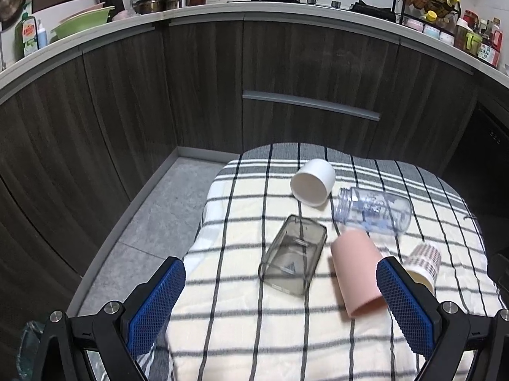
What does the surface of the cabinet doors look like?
The doors are dark with a streaky, wood-grain look.

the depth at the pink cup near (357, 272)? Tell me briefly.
Estimated at 0.262 meters.

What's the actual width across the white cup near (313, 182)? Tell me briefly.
Around 0.067 meters across.

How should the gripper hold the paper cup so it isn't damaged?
Gently, without crushing its sides.

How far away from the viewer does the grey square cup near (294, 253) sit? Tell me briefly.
The grey square cup near (294, 253) sits about 0.341 meters away.

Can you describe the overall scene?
A gripper with blue pads is held over a cloth-covered surface in a kitchen, where several cups and see-through containers are spread out. Behind them are dark cabinets below a curved-looking light counter. Bottles and kitchen items stand along the top of the counter.

